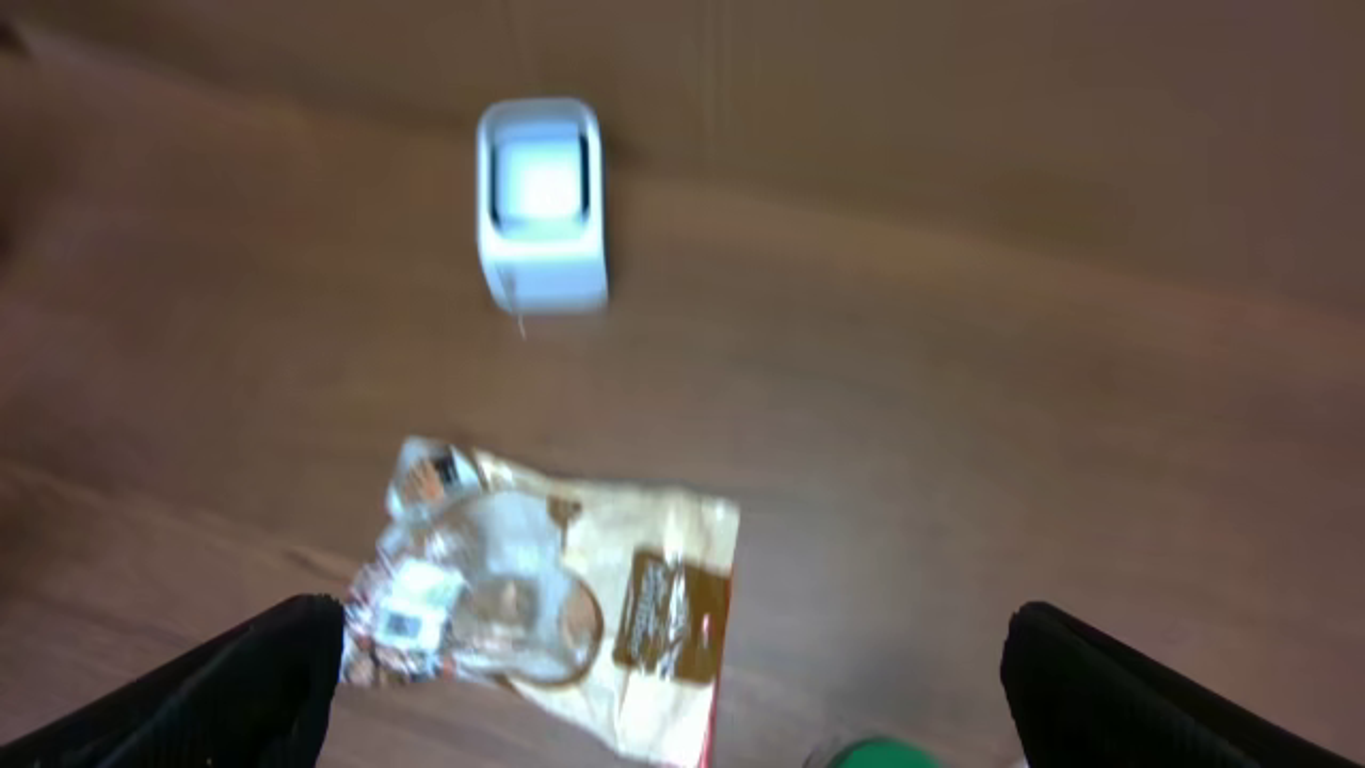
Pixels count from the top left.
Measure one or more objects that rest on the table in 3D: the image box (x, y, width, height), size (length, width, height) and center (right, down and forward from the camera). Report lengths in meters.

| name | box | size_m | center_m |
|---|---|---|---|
| white plastic container | [476, 98, 132, 216] | [0.127, 0.088, 0.092] | [-0.100, -0.128, 0.514] |

